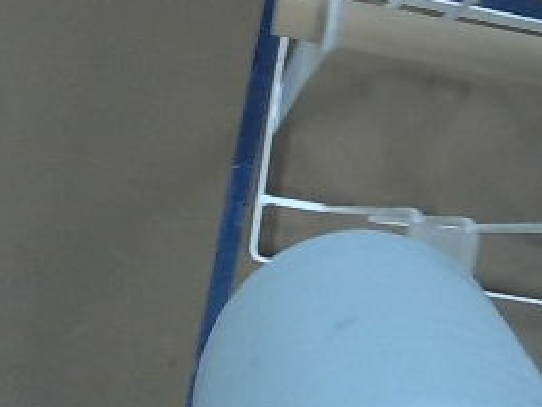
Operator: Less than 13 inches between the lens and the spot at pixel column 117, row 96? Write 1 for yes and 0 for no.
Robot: 0
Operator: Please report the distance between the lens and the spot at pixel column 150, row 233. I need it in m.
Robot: About 0.426 meters from the camera.
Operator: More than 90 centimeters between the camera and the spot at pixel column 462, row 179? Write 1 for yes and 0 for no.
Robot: 0
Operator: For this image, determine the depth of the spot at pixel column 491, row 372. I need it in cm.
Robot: Looks like 14.4 centimeters.
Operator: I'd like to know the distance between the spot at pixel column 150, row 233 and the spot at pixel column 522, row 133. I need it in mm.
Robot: Roughly 175 millimeters.
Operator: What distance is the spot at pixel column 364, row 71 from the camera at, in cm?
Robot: I'd estimate 43.8 centimeters.
